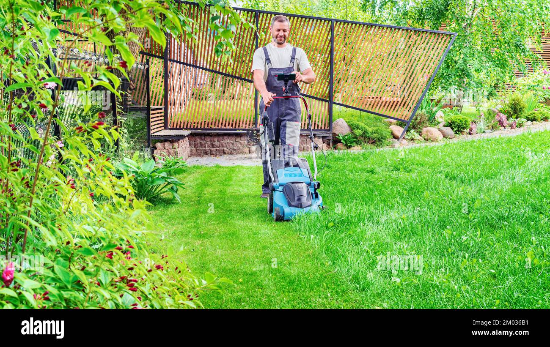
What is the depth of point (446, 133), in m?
11.242
